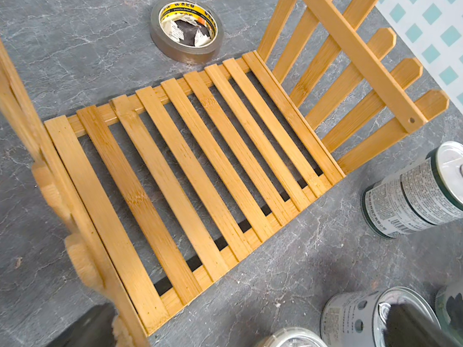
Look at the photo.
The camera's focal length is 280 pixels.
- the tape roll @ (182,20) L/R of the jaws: Left
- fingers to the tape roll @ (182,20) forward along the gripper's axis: 38.4 centimeters
